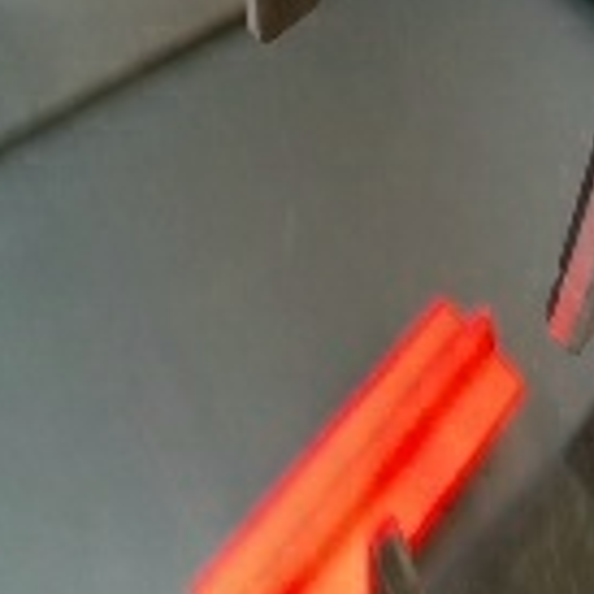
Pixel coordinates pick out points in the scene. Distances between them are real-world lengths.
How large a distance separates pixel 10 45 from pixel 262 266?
12.5cm

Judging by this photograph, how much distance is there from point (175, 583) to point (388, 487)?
0.068 metres

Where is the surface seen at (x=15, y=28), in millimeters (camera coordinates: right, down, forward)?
(-112, -81, 283)

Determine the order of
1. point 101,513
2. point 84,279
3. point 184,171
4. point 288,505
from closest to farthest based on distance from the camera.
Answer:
point 288,505 < point 101,513 < point 84,279 < point 184,171

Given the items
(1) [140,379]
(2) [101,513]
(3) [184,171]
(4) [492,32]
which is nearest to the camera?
(2) [101,513]

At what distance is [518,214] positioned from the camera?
258mm

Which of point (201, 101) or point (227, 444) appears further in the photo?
point (201, 101)

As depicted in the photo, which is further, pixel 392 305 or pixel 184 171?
pixel 184 171

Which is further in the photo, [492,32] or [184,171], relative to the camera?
[492,32]

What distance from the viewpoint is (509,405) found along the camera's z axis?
0.199 metres

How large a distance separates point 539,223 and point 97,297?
16.7 cm

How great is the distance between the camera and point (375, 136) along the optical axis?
282 millimetres

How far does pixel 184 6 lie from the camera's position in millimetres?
304

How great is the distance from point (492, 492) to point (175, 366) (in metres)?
0.111

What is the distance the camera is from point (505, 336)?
0.769 feet

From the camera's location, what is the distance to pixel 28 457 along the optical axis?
23.0 centimetres

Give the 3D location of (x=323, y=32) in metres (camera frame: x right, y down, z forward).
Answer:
(0.012, -0.092, 0.313)

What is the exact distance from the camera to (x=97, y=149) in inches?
11.40

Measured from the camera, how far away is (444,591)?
191mm

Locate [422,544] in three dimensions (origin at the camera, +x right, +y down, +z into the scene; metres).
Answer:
(0.038, 0.056, 0.205)

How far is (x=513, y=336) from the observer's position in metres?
0.234

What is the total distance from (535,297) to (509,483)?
5.7cm
